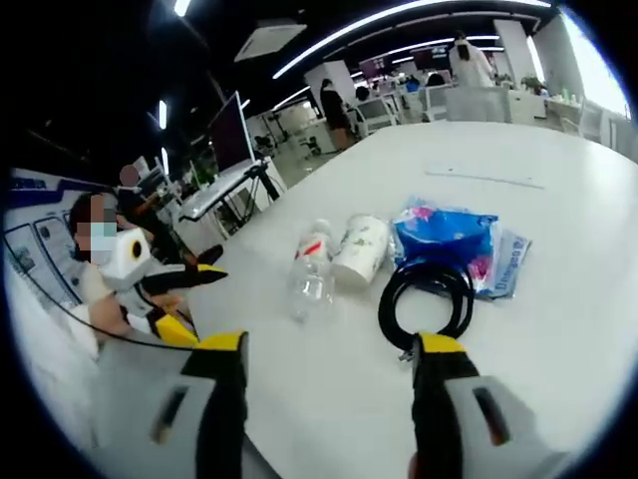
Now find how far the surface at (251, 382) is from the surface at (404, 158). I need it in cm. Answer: 64.3
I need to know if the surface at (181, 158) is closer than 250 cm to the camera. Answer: No.
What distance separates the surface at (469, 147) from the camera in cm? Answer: 46.9
